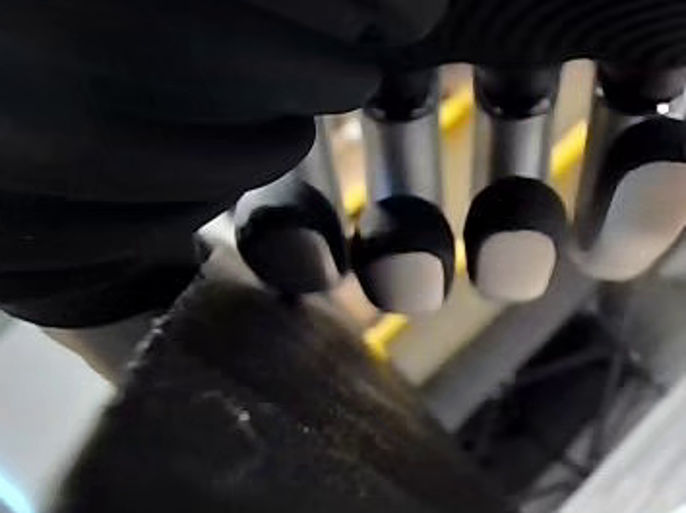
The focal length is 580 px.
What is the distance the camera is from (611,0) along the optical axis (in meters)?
0.072

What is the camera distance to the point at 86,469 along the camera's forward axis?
0.162ft

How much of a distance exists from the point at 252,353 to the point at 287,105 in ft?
0.117

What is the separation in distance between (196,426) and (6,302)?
4.8cm

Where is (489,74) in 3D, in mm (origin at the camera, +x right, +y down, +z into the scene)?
(26, -32, 104)

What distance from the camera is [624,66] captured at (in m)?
0.088

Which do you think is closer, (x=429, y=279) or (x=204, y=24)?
(x=204, y=24)

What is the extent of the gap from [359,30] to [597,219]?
0.067 meters

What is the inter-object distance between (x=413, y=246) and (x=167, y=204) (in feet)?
0.161

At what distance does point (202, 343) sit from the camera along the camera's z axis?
0.073 metres

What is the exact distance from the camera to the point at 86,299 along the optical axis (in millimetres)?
100

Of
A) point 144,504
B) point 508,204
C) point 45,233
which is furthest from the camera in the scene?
point 508,204

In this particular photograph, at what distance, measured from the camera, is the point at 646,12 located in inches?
2.91

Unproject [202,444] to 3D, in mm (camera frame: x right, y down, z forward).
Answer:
(-13, 18, 57)

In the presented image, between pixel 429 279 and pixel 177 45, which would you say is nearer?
pixel 177 45

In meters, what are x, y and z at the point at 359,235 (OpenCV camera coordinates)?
(0.004, -0.004, 0.115)

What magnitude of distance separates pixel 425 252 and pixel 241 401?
0.053 m

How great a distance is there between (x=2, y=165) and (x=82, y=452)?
2.7 centimetres

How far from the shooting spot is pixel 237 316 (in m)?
0.092

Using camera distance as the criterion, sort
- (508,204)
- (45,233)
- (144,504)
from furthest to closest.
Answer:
(508,204) → (45,233) → (144,504)

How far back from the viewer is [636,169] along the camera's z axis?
9.5 cm

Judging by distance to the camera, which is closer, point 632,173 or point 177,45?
point 177,45

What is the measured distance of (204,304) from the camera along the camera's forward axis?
87 millimetres
